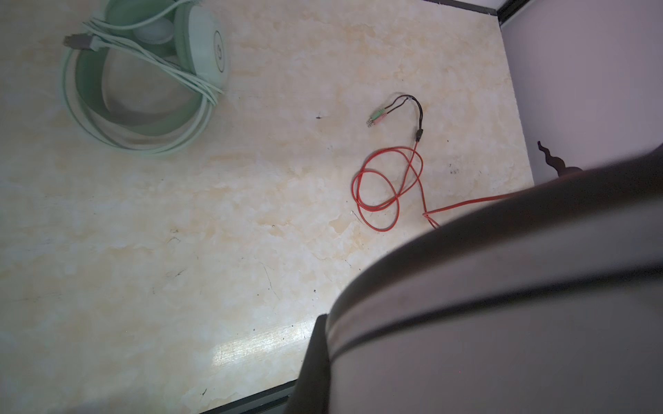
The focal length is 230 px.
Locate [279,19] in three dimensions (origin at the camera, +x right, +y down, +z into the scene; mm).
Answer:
(-106, -317, 444)

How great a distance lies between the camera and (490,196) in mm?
553

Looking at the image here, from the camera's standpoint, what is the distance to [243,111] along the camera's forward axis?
15.73 inches

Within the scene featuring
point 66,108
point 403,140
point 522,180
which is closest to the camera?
point 66,108

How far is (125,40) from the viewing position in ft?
0.934

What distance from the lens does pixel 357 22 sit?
50.1cm

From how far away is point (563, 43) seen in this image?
22.94 inches

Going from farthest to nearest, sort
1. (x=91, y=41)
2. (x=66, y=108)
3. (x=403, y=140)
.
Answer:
1. (x=403, y=140)
2. (x=66, y=108)
3. (x=91, y=41)

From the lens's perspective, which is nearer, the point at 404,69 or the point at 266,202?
the point at 266,202

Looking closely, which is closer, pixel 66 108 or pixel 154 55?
pixel 154 55

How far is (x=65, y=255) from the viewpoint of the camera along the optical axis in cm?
30.2

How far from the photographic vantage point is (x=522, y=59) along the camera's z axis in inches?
26.39

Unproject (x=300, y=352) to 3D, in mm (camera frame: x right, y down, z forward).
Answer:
(-55, 237, 376)

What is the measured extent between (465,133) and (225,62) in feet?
1.731

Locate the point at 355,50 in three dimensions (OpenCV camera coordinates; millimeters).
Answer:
(44, -289, 490)

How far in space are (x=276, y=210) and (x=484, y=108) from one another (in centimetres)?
56.4

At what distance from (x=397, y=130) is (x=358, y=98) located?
105mm

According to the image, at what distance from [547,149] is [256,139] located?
0.754m

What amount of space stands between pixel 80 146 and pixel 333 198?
374 mm

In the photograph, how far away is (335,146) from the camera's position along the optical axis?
0.445 m

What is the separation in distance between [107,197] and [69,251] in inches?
2.98

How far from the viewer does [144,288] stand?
324 mm
